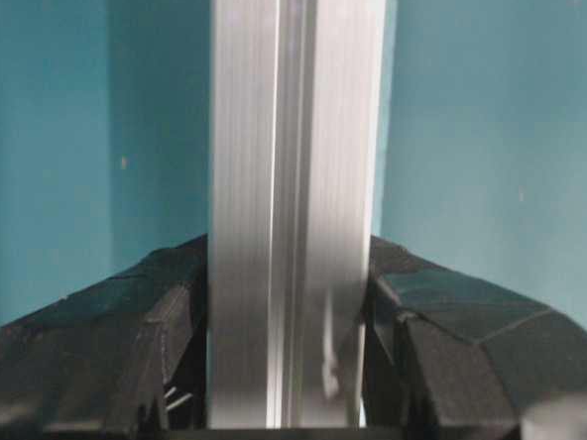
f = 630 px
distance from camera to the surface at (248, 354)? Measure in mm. About 116 mm.
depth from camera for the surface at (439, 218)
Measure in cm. About 24 cm.
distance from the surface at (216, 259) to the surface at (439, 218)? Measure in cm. About 15 cm.
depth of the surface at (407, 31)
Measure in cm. About 22 cm.
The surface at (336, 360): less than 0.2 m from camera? Yes.
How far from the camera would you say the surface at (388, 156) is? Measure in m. About 0.24 m.
